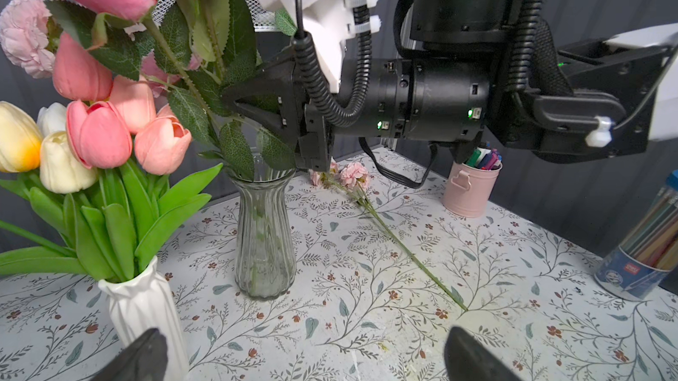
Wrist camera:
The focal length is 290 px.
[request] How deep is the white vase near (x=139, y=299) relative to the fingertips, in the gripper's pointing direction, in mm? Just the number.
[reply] 134
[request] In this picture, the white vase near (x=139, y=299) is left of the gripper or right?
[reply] left
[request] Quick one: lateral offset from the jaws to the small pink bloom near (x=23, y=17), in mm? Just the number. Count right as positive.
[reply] -254
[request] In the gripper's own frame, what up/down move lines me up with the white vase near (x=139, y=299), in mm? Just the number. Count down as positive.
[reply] 132
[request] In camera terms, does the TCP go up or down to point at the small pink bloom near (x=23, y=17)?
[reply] up
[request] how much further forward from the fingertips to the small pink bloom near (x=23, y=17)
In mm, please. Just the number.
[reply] 231
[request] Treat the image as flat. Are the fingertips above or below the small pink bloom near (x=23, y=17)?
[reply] below
